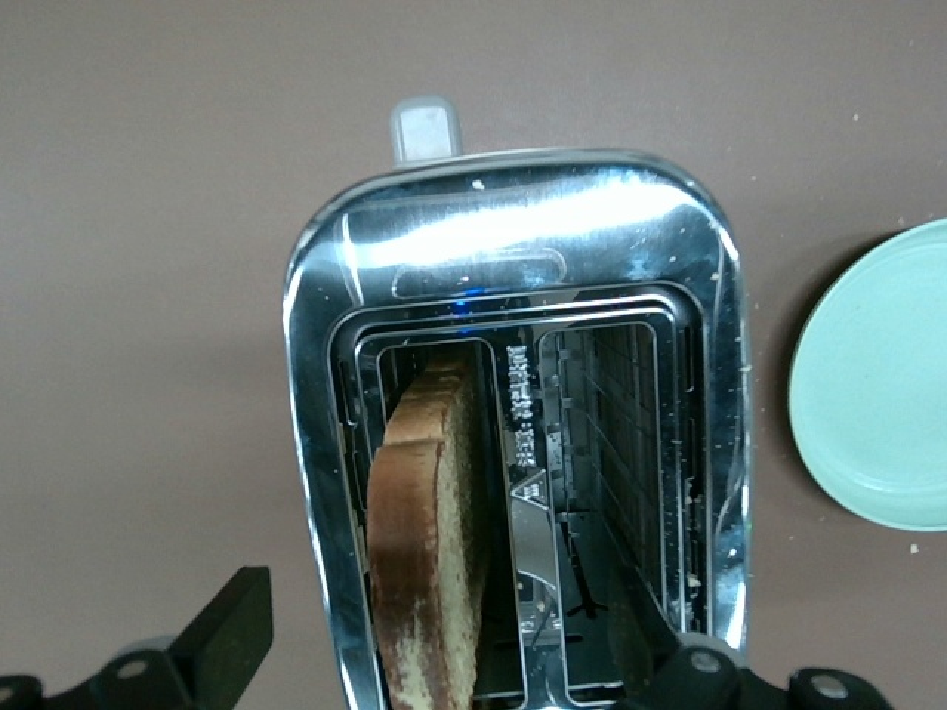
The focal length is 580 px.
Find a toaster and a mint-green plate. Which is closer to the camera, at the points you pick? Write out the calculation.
Toaster: at (580, 266), depth ≈ 17.5 cm
Mint-green plate: at (869, 366), depth ≈ 36.4 cm
Depths: 17.5 < 36.4
Closer: toaster
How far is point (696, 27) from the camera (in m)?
0.332
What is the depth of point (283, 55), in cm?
33.3
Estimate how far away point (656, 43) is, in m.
0.333
